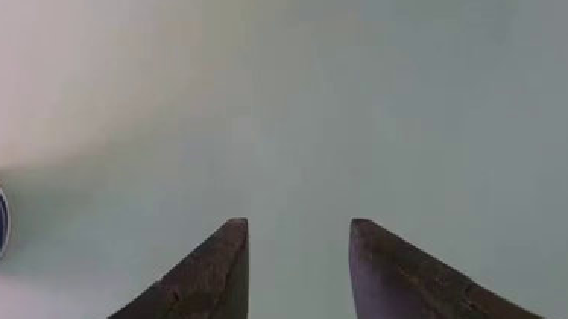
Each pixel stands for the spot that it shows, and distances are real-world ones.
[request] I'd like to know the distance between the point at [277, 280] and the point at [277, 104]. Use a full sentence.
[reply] In the real scene, the point at [277, 280] and the point at [277, 104] are separated by 8.8 centimetres, point to point.
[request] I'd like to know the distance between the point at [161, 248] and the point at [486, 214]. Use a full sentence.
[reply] In the real scene, the point at [161, 248] and the point at [486, 214] are separated by 16.4 centimetres, point to point.
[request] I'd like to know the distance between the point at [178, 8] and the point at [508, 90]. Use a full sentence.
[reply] In the real scene, the point at [178, 8] and the point at [508, 90] are separated by 17.3 centimetres, point to point.
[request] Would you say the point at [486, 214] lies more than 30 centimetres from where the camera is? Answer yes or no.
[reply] no
